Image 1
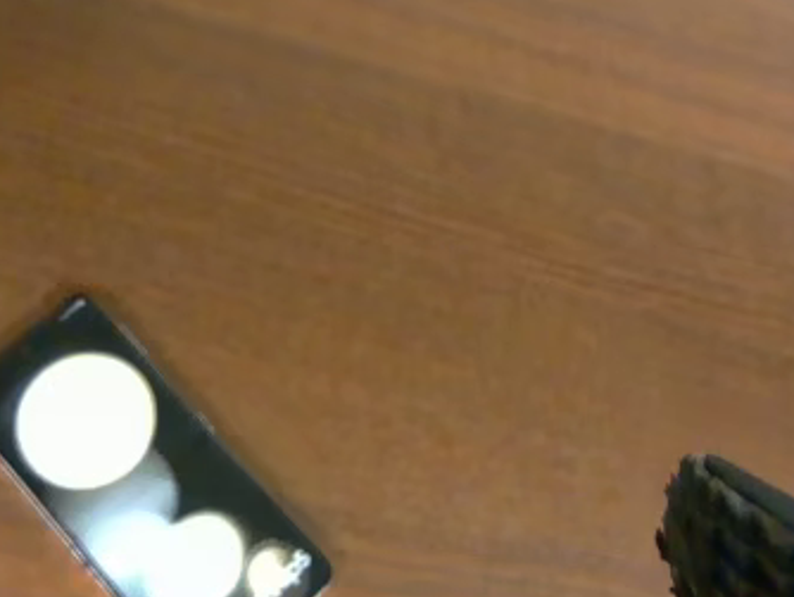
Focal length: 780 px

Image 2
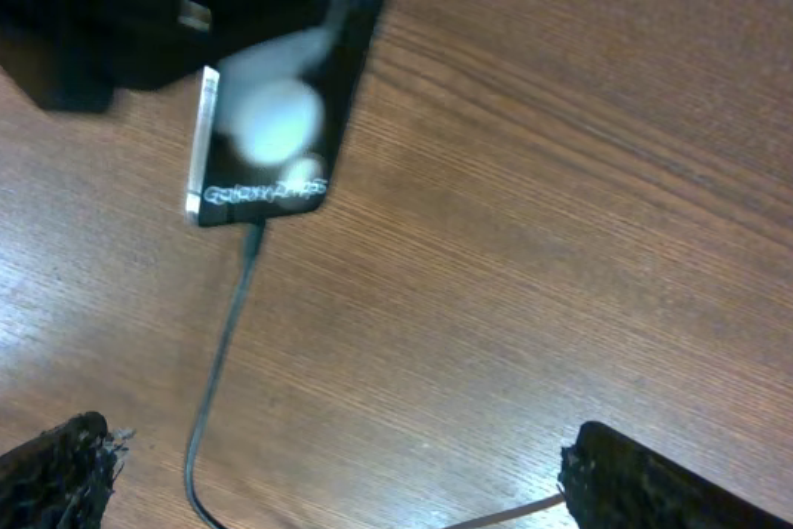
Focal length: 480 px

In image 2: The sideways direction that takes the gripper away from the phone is right.
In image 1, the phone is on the left.
